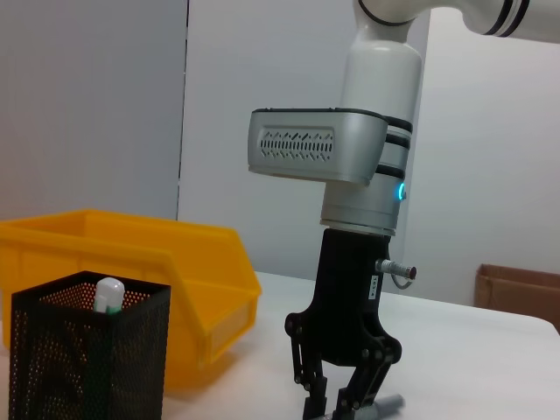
[request] Range to the point at x=472, y=100?
(1) 1.9 ft
(2) 5.0 ft
(3) 8.1 ft
(4) 3.1 ft
[reply] 3
[request] In three-dimensional space, how far apart are the point at x=87, y=392 and the point at x=479, y=268?
(1) 4.7 ft
(2) 8.3 ft
(3) 14.8 ft
[reply] 2
[request] depth check: the point at x=437, y=274 beyond the point at x=87, y=392?
(1) Yes
(2) No
[reply] 1
[request] What's the depth of the point at x=458, y=294 in this frame?
(1) 12.7 ft
(2) 18.6 ft
(3) 27.2 ft
(4) 8.7 ft
[reply] 4
[request] Tell me how far into the scene the point at x=479, y=268 sits, measured from the camera.
(1) 4.2 ft
(2) 2.1 ft
(3) 8.5 ft
[reply] 3
[request] How far is the point at x=427, y=115 from me, looking through this camera?
(1) 36.6 ft
(2) 3.9 ft
(3) 17.3 ft
(4) 8.2 ft
[reply] 4
[request] Depth of the point at x=414, y=234 from the viewer?
(1) 4.4 ft
(2) 8.6 ft
(3) 2.2 ft
[reply] 2
[request] How far apart, point to point, are the point at x=458, y=294 and the point at x=427, y=115?
(1) 1.4 ft
(2) 0.7 ft
(3) 3.0 ft
[reply] 3
